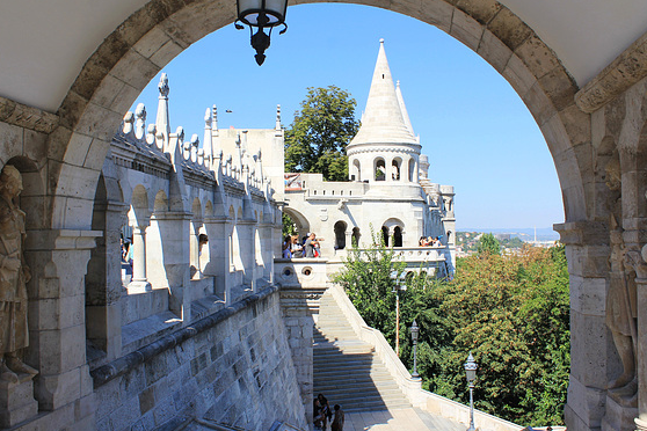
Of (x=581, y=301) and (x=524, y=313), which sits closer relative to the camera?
(x=581, y=301)

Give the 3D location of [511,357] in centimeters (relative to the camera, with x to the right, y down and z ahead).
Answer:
(669, 505, 2210)

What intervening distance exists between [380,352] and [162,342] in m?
15.9

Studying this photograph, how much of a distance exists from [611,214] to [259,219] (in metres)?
13.0

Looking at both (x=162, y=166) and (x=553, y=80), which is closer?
(x=553, y=80)

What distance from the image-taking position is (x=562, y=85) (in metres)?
4.41

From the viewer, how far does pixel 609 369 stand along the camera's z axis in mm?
4305

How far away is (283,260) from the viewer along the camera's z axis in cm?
1746

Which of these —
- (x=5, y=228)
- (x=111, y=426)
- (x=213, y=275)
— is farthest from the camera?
(x=213, y=275)

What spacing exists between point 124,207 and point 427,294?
71.5 feet

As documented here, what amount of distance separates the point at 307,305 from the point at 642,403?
12.3 metres

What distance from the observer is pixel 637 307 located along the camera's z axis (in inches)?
154

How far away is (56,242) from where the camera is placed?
4.73m

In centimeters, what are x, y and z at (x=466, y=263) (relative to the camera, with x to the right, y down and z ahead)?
(777, 261, 3373)

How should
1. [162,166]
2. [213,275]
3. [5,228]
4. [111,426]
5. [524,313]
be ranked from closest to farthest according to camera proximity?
[5,228], [111,426], [162,166], [213,275], [524,313]

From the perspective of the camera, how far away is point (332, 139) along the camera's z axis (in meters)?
44.6

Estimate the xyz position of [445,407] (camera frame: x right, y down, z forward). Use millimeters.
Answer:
(3897, 6117, 19809)

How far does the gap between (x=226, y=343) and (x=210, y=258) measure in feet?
5.13

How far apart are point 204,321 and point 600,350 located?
6415 mm

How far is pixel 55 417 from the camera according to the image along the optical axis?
4637 mm

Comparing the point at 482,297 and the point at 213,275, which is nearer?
the point at 213,275

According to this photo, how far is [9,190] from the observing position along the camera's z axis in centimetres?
444

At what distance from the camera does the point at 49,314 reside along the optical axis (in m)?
4.75
